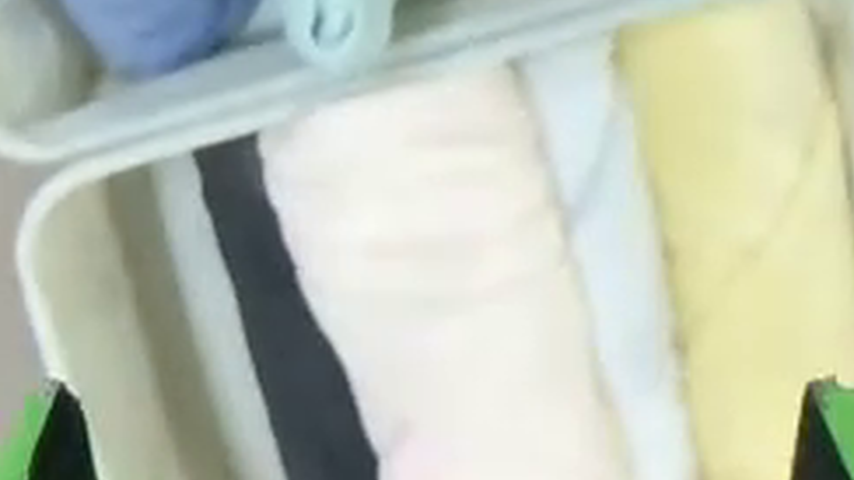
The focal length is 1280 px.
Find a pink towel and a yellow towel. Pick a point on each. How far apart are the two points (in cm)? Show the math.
Pink towel: pixel (411, 194), depth ≈ 37.5 cm
Yellow towel: pixel (733, 96), depth ≈ 43.4 cm
Offset in the image plane ≈ 11.5 cm
Depth offset = 43.4 - 37.5 = 5.9 cm
Distance = sqrt(offset in the image plane^2 + depth offset^2) = sqrt(11.5^2 + 5.9^2) = 12.9 cm
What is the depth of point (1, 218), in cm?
51.0
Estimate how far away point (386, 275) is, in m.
0.382
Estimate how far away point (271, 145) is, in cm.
38.2
